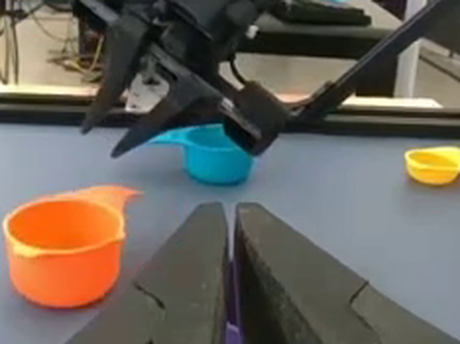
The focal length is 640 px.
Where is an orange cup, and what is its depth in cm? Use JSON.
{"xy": [63, 230], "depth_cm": 42.6}
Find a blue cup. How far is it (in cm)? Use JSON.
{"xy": [217, 160], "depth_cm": 60.4}
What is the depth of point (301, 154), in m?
0.701
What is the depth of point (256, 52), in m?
1.171
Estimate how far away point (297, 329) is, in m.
0.069
